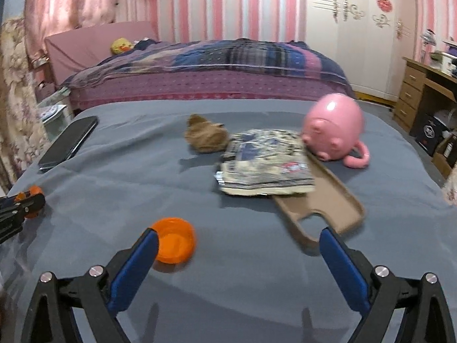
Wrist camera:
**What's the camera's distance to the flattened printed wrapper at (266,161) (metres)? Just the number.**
0.210

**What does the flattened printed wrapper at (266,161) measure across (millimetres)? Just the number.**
90

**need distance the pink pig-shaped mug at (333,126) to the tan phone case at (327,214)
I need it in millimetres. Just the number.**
103

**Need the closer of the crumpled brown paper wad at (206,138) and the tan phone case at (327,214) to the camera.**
tan phone case

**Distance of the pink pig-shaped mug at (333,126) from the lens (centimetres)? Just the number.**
21.4

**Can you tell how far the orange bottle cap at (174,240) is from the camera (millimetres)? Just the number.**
156

